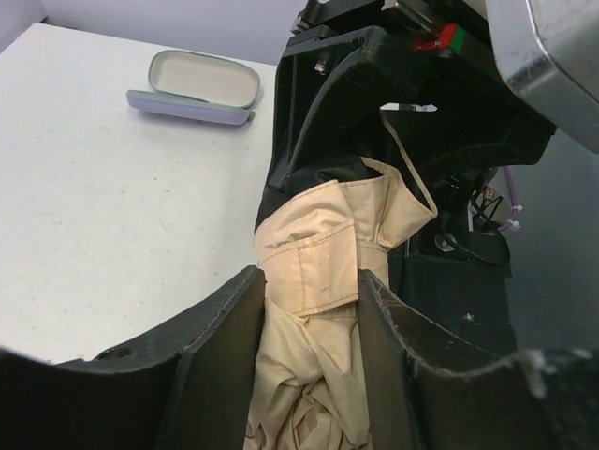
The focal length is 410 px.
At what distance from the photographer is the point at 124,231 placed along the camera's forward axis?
0.536m

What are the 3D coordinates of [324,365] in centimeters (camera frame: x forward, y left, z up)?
(14.2, -0.9, -4.9)

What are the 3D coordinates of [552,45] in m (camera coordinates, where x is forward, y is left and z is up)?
(0.076, -0.049, 0.035)

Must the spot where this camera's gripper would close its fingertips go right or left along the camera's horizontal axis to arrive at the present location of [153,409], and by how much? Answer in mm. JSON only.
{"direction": "left", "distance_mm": 23}

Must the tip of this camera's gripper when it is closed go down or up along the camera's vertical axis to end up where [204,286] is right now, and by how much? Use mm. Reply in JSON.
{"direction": "down", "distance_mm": 56}

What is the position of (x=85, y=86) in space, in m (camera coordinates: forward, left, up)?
(0.687, 0.352, 0.228)

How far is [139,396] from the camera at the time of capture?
0.053 m

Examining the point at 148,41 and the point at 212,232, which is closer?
the point at 212,232

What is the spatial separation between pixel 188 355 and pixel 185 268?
0.455 meters

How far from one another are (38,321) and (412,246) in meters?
0.462

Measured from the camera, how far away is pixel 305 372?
14.0 cm

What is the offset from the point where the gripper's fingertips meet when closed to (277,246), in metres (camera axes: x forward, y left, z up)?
(0.021, 0.012, 0.010)

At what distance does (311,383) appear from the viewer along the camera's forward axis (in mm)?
144

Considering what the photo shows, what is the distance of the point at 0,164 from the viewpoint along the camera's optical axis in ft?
1.921

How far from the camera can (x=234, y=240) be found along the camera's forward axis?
536mm

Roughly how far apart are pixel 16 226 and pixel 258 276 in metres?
0.527

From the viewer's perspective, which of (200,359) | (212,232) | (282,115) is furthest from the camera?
(212,232)

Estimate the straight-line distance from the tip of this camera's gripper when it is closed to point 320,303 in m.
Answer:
0.012

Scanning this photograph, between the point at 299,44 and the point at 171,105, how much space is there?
0.489 meters

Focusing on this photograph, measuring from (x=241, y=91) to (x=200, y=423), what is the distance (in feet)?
2.193

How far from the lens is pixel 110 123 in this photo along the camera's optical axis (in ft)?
2.112

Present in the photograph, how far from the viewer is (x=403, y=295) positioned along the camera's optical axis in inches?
19.94

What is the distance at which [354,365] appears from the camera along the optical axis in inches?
5.74

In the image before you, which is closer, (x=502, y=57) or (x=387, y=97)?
(x=502, y=57)

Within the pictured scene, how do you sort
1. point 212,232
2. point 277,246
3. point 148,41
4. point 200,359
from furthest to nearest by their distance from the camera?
point 148,41 → point 212,232 → point 277,246 → point 200,359

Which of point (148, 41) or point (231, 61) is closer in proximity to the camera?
point (231, 61)

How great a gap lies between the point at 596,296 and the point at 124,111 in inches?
29.33
